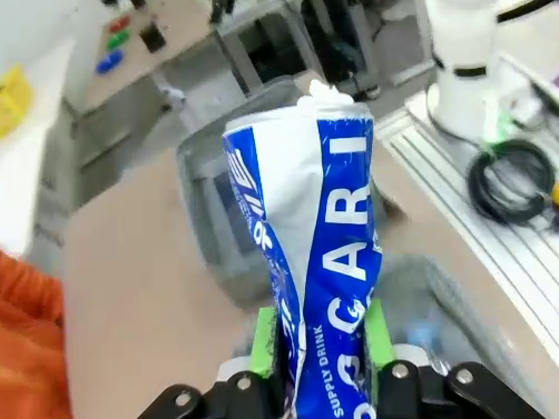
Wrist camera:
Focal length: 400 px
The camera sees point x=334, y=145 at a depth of 111 mm.
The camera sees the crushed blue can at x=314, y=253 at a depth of 119 mm.
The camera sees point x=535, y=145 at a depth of 587 mm.
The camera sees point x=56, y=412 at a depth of 481 mm.
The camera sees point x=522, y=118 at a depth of 624 mm.
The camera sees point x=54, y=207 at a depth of 1680 mm.
